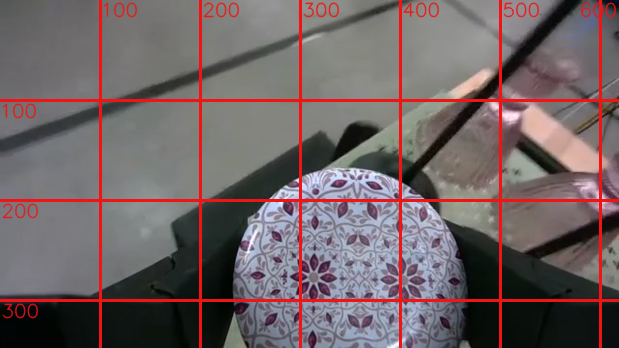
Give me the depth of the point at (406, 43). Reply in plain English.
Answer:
Close to 206.9 centimeters.
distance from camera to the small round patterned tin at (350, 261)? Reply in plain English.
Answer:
8.0 centimeters from the camera.
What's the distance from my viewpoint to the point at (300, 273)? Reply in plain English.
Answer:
Looks like 7.9 centimeters.
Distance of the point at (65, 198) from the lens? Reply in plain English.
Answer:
I'd say 109.6 centimeters.
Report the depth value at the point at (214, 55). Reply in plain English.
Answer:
Its depth is about 165.2 centimeters.
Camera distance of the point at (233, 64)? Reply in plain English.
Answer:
Approximately 164.0 centimeters.
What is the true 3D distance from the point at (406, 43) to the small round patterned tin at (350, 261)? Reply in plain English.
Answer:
It's about 227.0 centimeters.
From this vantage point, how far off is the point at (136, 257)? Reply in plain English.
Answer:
Looks like 101.9 centimeters.
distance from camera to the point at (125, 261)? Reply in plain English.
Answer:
Its depth is about 100.6 centimeters.
